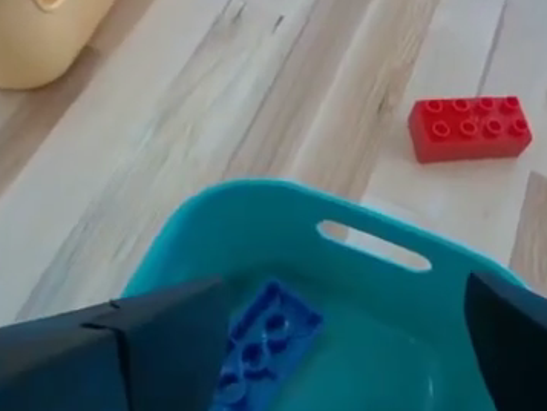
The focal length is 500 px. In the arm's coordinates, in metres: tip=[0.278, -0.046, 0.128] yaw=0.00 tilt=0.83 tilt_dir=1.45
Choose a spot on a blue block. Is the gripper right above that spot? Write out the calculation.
Blue block: at (276, 327)
Spot straight below the gripper: (291, 381)
Gap right in the picture ≈ -0.008 m
Gap up in the picture ≈ 0.022 m
Picture right, in the arm's axes = (cos(yaw), sin(yaw)) = (cos(0.00), sin(0.00)) = (1.000, 0.000)
Picture up, in the arm's axes = (-sin(yaw), cos(yaw)) = (0.000, 1.000)
Move = gap right × picture right + gap up × picture up = -0.008 × (1.000, 0.000) + 0.022 × (0.000, 1.000) = (-0.008, 0.022) m
Target = tip + move = (0.278, -0.046) + (-0.008, 0.022) = (0.270, -0.024) m
Length of the move = √((-0.008)² + 0.022²) = 0.023 m
Lined up (within 0.02 m)? 0.023 ≥ 0.02, so no
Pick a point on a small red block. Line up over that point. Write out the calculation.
Small red block: at (460, 128)
Spot straight below the gripper: (291, 381)
Gap right in the picture ≈ 0.091 m
Gap up in the picture ≈ 0.132 m
Picture right, in the arm's axes = (cos(yaw), sin(yaw)) = (cos(0.00), sin(0.00)) = (1.000, 0.000)
Picture up, in the arm's axes = (-sin(yaw), cos(yaw)) = (0.000, 1.000)
Move = gap right × picture right + gap up × picture up = 0.091 × (1.000, 0.000) + 0.132 × (0.000, 1.000) = (0.091, 0.132) m
Target = tip + move = (0.278, -0.046) + (0.091, 0.132) = (0.369, 0.086) m
Length of the move = √(0.091² + 0.132²) = 0.160 m
Lined up already (within 0.02 m)? 0.160 ≥ 0.02, so no
